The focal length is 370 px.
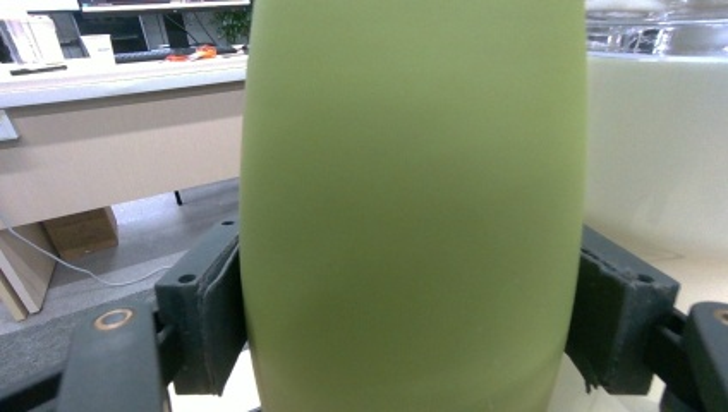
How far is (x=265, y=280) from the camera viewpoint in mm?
66

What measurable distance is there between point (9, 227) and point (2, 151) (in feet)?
0.839

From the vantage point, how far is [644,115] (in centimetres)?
9.7

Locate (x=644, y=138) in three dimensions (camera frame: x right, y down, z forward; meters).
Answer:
(0.075, -0.018, 0.098)

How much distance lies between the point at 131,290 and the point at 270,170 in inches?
62.93

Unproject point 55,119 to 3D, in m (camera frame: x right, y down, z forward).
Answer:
(-0.900, -0.254, 1.079)

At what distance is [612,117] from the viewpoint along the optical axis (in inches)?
4.01

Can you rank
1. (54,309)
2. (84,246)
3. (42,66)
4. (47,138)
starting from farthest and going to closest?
1. (84,246)
2. (54,309)
3. (42,66)
4. (47,138)

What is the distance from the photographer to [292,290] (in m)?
0.063

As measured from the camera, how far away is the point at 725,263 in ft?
0.338

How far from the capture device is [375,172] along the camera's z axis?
55 millimetres

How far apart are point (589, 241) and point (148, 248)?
6.019 ft

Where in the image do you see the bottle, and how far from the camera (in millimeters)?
(412,206), 55 millimeters

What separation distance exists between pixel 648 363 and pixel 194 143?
4.667ft

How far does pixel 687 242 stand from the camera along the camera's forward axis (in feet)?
0.335

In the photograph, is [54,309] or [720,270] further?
[54,309]

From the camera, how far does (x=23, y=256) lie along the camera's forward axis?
127.5 centimetres

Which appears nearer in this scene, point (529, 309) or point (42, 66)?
point (529, 309)
